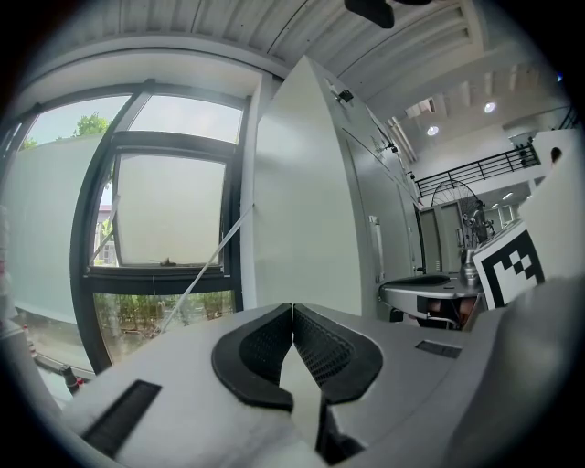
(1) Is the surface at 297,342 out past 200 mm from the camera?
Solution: no
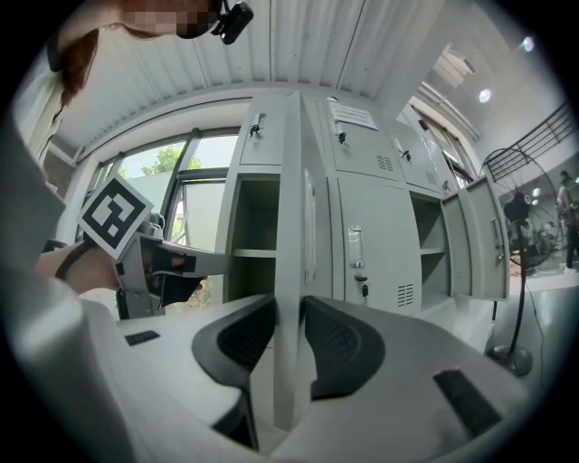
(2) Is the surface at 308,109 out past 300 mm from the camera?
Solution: yes
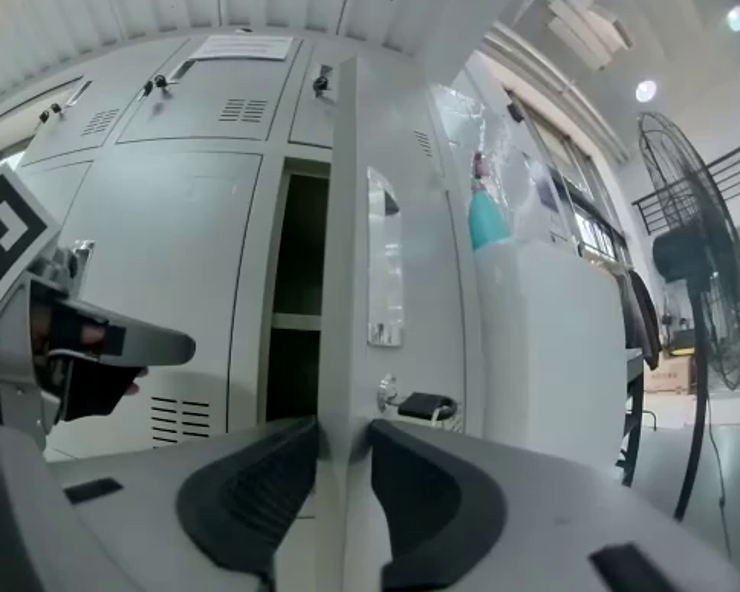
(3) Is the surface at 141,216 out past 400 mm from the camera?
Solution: no
